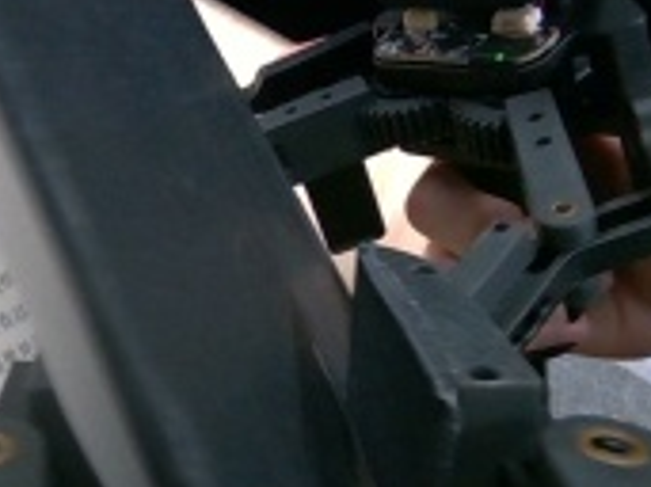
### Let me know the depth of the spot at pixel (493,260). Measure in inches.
6 inches

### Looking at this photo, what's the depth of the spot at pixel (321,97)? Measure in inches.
9 inches

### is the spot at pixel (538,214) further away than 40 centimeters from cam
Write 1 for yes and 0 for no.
0

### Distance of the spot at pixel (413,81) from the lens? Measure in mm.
222 millimeters

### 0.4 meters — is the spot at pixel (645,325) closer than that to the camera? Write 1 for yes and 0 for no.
1

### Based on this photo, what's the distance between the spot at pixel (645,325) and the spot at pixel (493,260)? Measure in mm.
128 millimeters

